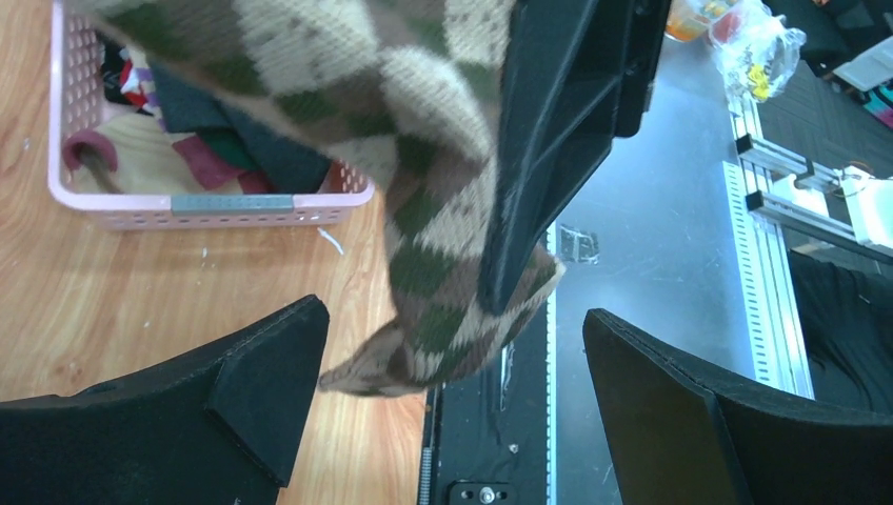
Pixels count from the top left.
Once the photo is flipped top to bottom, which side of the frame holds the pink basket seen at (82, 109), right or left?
left
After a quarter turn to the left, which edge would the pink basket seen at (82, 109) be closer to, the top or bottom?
bottom
